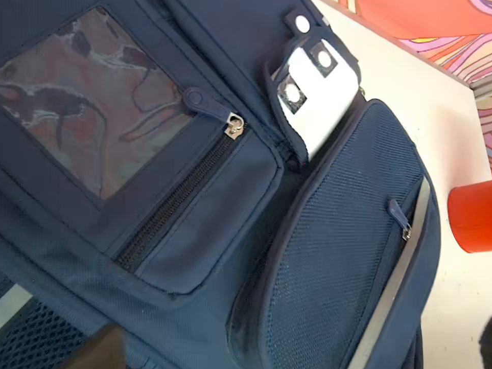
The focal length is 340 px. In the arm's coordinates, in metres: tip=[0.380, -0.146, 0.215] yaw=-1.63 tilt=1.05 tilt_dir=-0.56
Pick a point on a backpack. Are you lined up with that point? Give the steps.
Backpack: pixel (96, 138)
Going straight down, the gripper lands at: (151, 326)
Gap right in the picture ≈ -0.042 m
Gap up in the picture ≈ 0.085 m
Picture right, in the arm's axes = (cos(yaw), sin(yaw)) = (cos(-1.63), sin(-1.63)) = (-0.059, -0.998)
Picture up, in the arm's axes = (-sin(yaw), cos(yaw)) = (0.998, -0.059)
Move = gap right × picture right + gap up × picture up = -0.042 × (-0.059, -0.998) + 0.085 × (0.998, -0.059) = (0.087, 0.037) m
Target = tip + move = (0.380, -0.146) + (0.087, 0.037) = (0.467, -0.109) m
Distance to move = √(0.087² + 0.037²) = 0.095 m
Lined up (within 0.02 m)? 0.095 ≥ 0.02, so no
